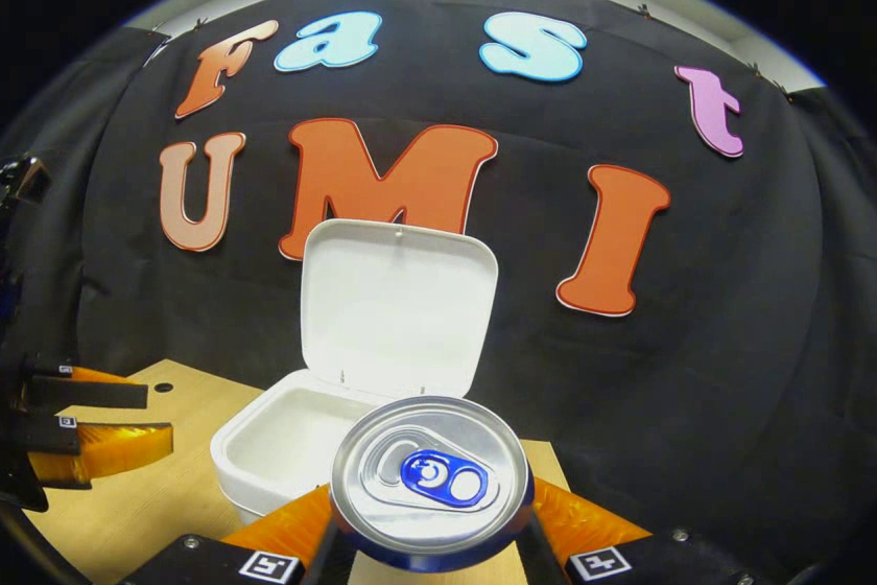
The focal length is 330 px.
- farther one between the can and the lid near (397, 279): The lid
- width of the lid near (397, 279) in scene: 180 millimeters
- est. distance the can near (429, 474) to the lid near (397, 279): 226 millimeters
